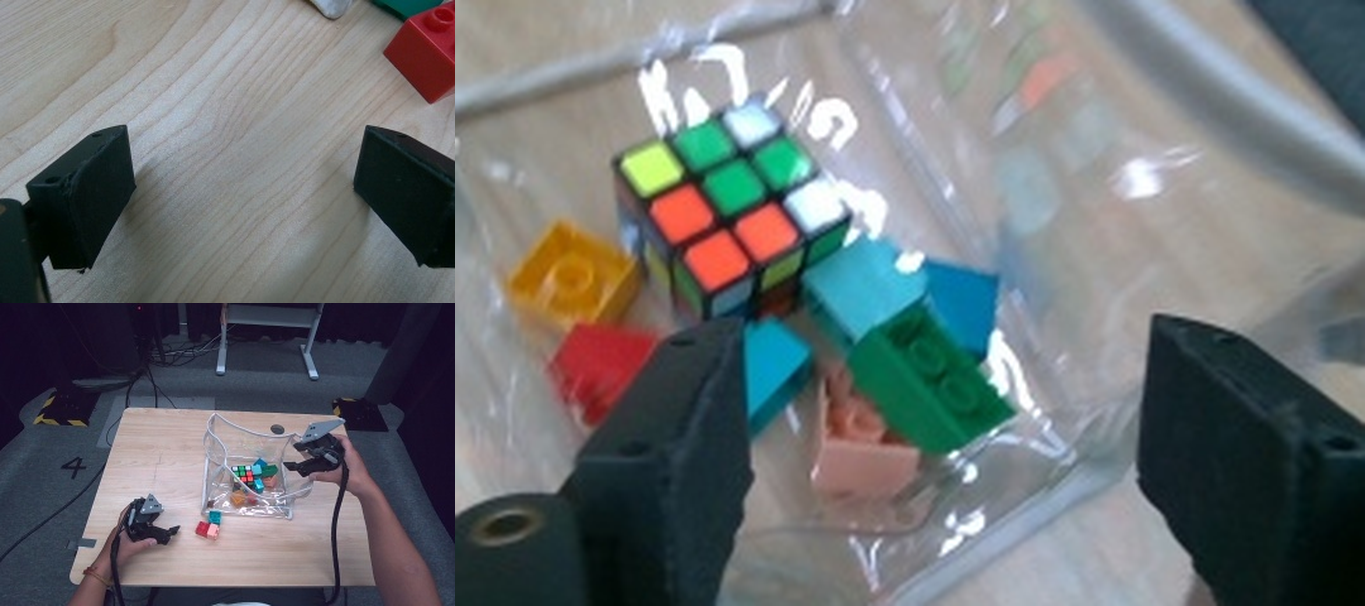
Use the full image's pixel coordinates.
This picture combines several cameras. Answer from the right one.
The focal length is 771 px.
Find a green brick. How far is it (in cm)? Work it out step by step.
Location: (929, 378)
Edge pixels: (876, 330), (971, 439)
Size in the image = sqrt((971 - 876)**2 + (439 - 330)**2) = 145 px
Real size ~ 4.5 cm
Distance from the camera = focal length * real size / size in the image = 771 * 4.5 / 145 = 23.9 cm
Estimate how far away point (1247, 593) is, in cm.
7.8
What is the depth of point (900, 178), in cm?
32.3
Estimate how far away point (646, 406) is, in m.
0.078
